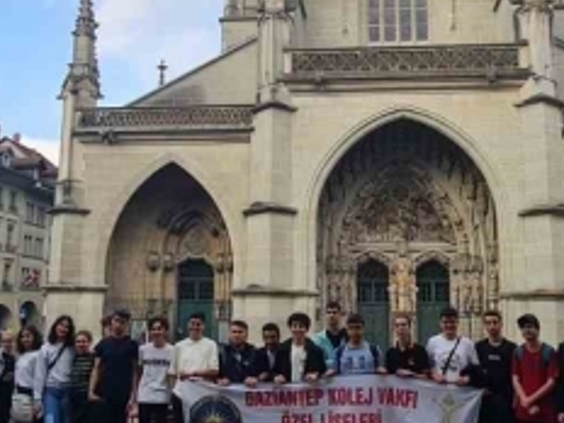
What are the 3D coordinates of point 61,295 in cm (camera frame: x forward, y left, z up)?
(2153, 591, -223)

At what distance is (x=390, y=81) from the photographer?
20951 mm

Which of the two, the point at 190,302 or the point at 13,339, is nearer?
the point at 13,339

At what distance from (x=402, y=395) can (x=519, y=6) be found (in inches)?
660

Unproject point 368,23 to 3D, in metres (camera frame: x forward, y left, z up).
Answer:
(25.97, -2.95, 6.38)

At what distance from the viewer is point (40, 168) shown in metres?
46.9

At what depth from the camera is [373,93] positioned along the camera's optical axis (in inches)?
826

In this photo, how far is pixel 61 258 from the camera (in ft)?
70.8

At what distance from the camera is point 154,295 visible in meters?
23.2

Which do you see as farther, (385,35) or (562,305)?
(385,35)

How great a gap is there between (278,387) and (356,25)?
20.1m

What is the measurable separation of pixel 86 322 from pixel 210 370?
1476cm

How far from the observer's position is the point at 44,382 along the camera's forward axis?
25.6 feet

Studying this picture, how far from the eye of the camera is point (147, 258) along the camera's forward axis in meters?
23.2

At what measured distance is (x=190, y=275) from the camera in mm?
23459

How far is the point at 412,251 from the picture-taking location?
883 inches

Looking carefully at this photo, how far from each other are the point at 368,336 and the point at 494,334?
1586 cm

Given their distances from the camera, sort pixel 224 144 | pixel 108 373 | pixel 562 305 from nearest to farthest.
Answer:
pixel 108 373 < pixel 562 305 < pixel 224 144

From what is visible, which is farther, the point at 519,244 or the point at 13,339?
the point at 519,244

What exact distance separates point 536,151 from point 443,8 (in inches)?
313

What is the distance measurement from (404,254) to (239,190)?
5100 millimetres

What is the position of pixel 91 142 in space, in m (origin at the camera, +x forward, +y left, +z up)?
(22.41, 5.39, 2.01)

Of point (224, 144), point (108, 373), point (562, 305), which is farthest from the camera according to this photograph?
point (224, 144)
